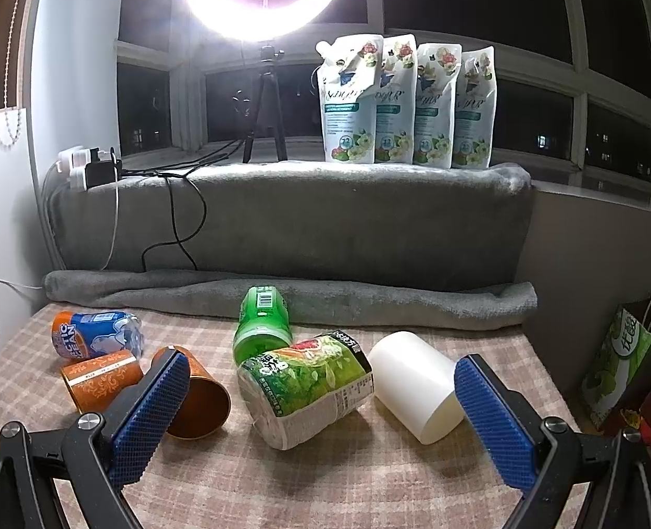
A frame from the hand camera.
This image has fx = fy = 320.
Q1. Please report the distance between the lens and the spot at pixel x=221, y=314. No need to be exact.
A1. Around 44 centimeters.

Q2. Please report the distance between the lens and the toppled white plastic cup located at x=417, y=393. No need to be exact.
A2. Around 24 centimeters.

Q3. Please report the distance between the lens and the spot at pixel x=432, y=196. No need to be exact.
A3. Around 39 centimeters.

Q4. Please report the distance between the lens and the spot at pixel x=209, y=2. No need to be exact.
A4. Around 37 centimeters.

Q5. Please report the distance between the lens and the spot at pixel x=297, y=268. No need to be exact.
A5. Around 45 centimeters.

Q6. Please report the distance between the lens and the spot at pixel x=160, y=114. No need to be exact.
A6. Around 100 centimeters.

